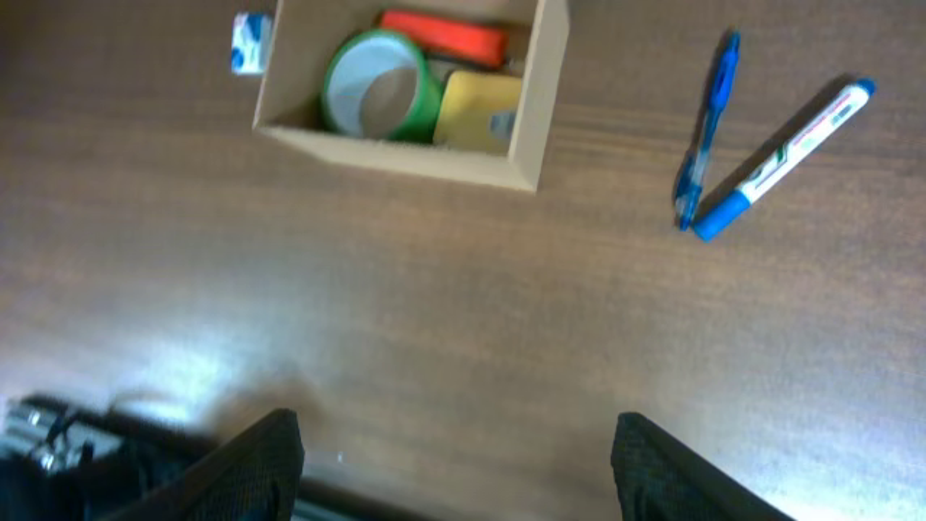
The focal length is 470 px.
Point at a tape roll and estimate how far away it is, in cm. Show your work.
Location: (381, 94)
Endpoints: (326, 80), (440, 89)
Apparent span = sqrt((440 - 326)^2 + (89 - 80)^2) = 114 px
Physical span ≈ 9.2 cm
Depth = focal length * physical span / apparent span = 470 * 9.2 / 114 = 37.9 cm
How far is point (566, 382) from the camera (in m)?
0.358
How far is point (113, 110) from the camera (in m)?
0.515
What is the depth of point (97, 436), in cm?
46.0
